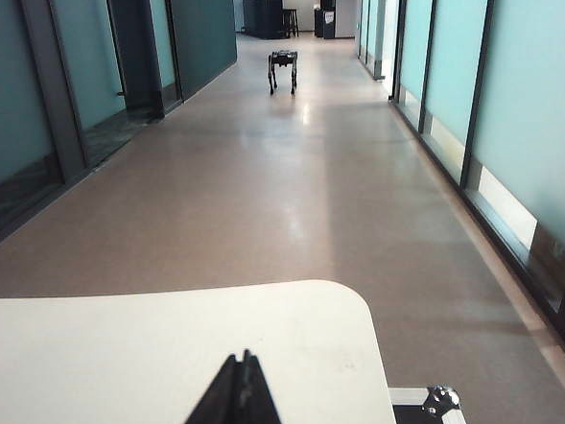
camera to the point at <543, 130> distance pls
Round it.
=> 1.28 meters
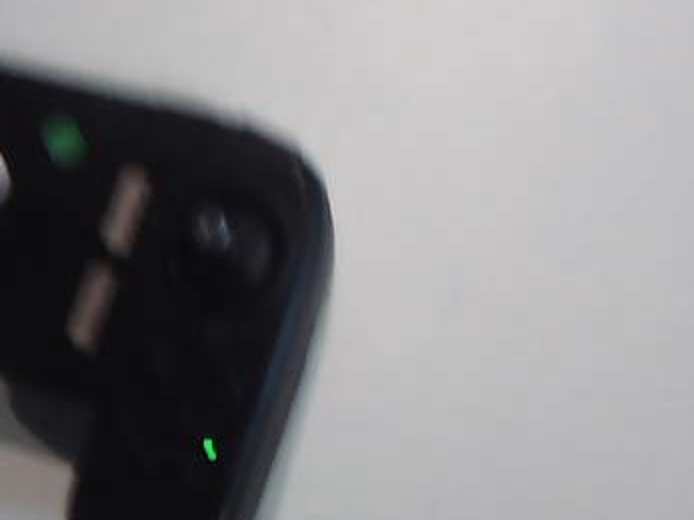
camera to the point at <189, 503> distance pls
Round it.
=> 0.19 meters
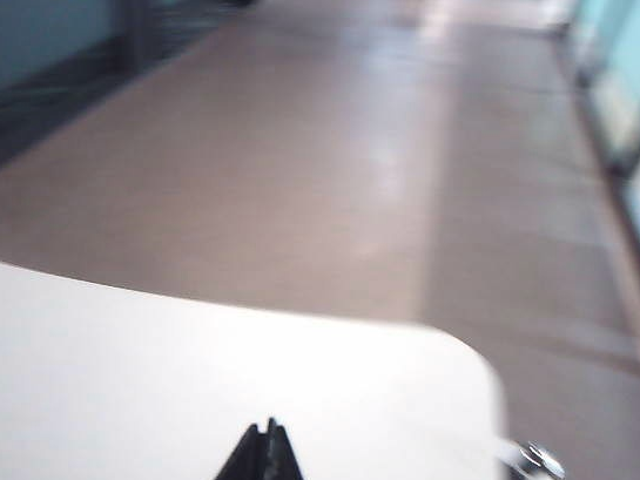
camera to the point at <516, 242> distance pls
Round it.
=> 1.56 meters
